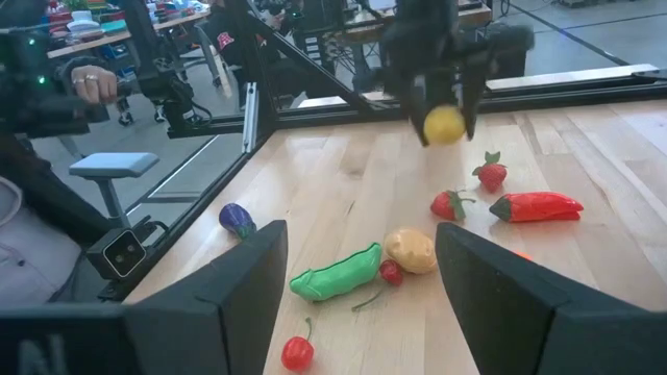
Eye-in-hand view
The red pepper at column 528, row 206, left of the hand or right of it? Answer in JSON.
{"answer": "right"}
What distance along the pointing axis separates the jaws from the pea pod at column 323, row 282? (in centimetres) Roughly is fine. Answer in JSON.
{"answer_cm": 17}
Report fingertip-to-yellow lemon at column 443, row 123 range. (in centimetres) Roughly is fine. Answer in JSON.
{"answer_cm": 27}
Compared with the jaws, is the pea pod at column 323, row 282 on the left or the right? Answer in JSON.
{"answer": "left"}
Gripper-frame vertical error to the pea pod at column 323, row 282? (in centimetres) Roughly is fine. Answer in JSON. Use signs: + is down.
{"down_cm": 14}
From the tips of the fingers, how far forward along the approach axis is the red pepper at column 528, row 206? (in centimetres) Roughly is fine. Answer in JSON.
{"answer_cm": 23}
